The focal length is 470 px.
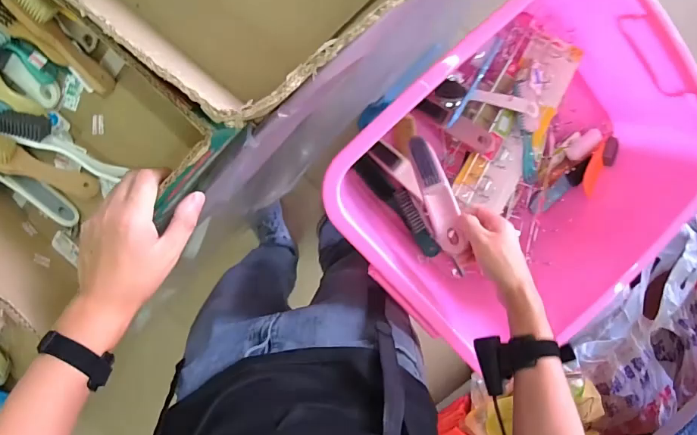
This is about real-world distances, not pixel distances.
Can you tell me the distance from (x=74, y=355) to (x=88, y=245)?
0.329ft

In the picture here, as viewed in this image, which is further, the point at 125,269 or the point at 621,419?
the point at 621,419

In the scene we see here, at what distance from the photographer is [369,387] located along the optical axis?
1.449 ft

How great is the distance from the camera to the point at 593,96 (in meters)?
0.781

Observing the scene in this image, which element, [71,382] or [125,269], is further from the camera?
[125,269]

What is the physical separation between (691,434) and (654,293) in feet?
1.539

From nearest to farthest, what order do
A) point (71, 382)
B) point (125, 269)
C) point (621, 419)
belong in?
point (71, 382) → point (125, 269) → point (621, 419)

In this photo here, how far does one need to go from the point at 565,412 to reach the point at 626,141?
0.601 m

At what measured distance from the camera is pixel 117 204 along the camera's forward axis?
36.2 centimetres

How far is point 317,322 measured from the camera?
562 mm

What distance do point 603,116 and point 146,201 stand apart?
2.640 feet

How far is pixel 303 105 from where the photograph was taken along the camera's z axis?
51.4 centimetres

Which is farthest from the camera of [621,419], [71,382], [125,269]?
[621,419]

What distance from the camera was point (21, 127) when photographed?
17.53 inches

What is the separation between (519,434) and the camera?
1.320 ft

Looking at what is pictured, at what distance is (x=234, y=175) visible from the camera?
0.524 m

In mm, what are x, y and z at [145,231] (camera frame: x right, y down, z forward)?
(-169, 9, 364)

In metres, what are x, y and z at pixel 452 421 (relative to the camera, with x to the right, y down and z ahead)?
(0.284, 0.537, 1.135)

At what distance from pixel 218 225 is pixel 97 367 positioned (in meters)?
0.692

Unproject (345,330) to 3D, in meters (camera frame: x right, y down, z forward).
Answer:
(-0.003, 0.132, 0.537)

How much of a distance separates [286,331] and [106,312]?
26.4 centimetres

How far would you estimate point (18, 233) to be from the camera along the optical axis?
0.479 m
